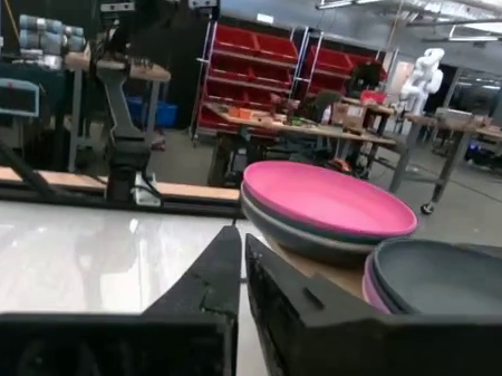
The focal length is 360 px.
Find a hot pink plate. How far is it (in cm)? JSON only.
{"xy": [327, 198], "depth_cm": 44.4}
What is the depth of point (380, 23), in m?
4.87
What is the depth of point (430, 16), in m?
4.74
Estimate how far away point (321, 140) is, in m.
3.73
